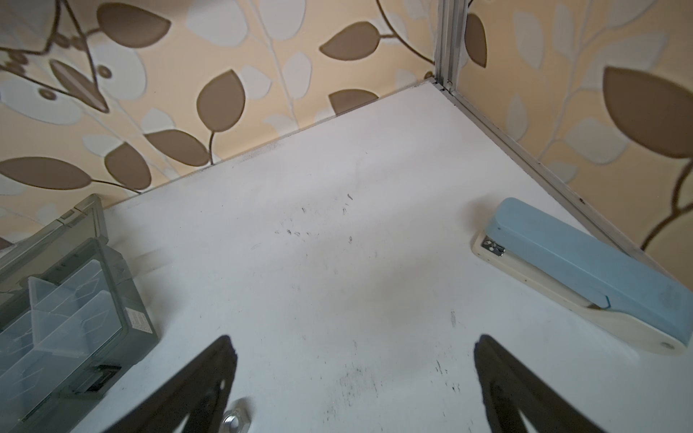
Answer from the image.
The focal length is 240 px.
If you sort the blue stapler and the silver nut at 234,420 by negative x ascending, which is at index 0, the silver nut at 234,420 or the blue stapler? the blue stapler
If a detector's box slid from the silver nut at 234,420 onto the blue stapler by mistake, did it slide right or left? right
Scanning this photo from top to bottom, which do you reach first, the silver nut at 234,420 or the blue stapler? the blue stapler
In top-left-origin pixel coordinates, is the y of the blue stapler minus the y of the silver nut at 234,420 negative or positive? negative
